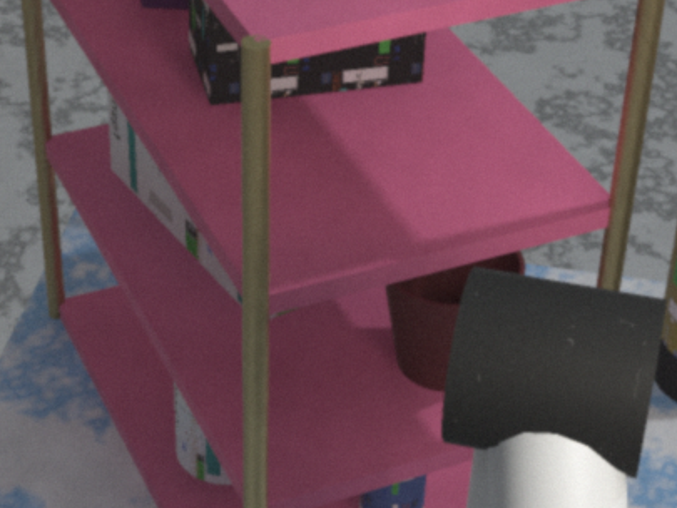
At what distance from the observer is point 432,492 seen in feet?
4.066

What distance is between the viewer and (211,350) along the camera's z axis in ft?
3.674

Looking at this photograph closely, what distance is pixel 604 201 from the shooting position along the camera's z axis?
3.274ft

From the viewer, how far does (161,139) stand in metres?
1.034

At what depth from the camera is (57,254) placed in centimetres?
136.0

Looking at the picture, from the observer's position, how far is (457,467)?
126.0 centimetres

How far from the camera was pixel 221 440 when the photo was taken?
1.056 m
